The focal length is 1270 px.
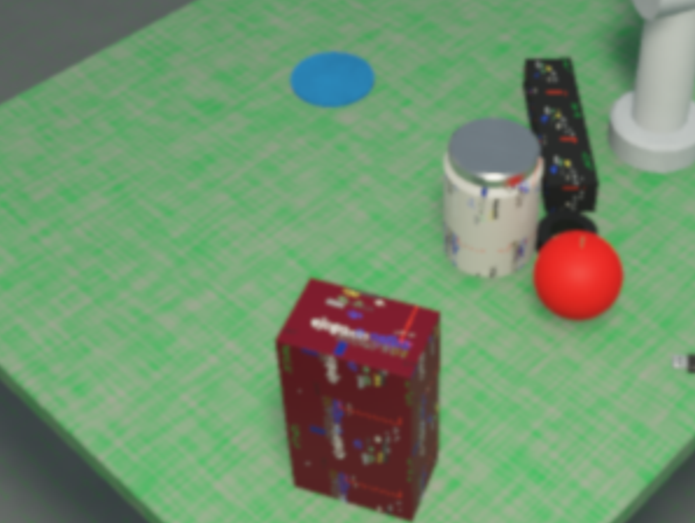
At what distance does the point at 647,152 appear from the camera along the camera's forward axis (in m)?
1.170

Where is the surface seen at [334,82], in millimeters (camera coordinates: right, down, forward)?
(-13, -181, 1293)

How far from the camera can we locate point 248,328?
3.545ft

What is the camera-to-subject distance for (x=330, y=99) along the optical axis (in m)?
1.276

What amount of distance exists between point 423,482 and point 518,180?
10.11 inches

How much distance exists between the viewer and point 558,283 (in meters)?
1.026

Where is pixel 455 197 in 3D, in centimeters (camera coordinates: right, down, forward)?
(9.0, -5.3, 105.1)

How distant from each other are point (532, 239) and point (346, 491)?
289 millimetres

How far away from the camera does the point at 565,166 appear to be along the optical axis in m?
1.145

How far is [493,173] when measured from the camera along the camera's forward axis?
101.9 centimetres

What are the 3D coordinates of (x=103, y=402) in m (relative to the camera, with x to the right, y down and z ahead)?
(-0.192, 0.112, 1.034)

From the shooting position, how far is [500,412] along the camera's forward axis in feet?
3.307

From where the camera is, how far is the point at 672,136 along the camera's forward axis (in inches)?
46.12

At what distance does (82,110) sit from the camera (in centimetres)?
128.4
